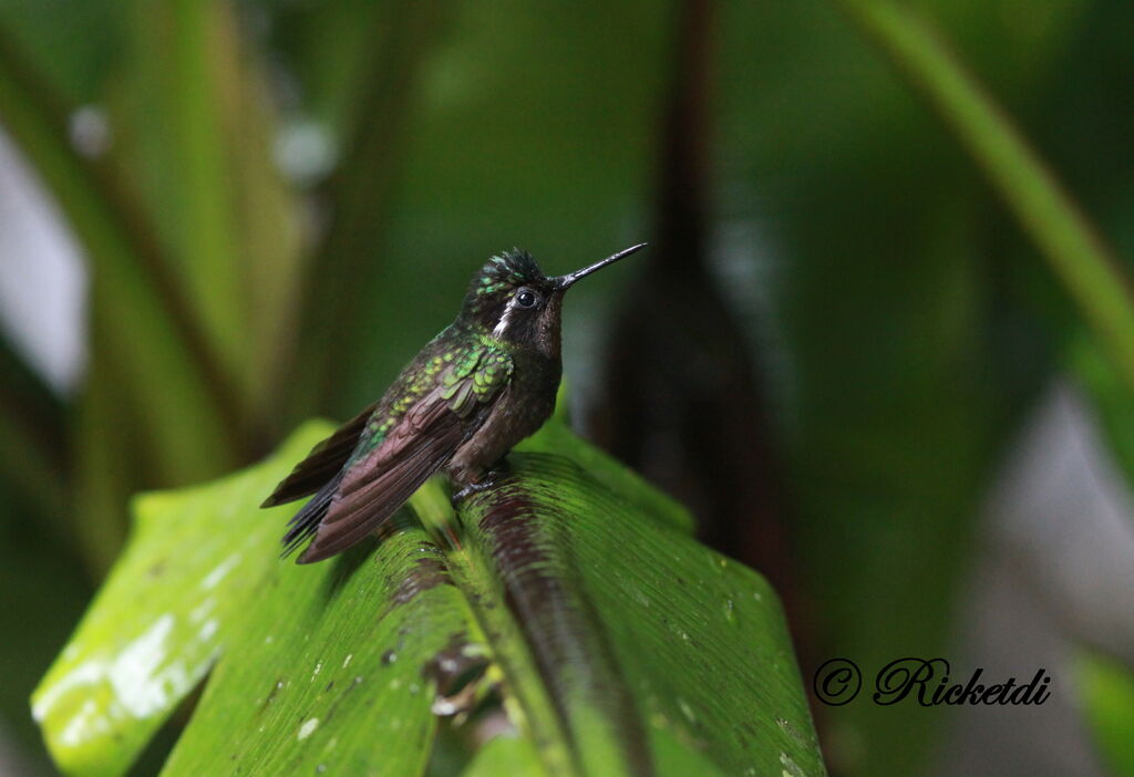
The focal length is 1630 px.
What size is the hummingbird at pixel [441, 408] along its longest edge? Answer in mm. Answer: My estimate is 98 millimeters.
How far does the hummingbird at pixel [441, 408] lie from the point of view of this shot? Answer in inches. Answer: It's roughly 13.1 inches from the lens.
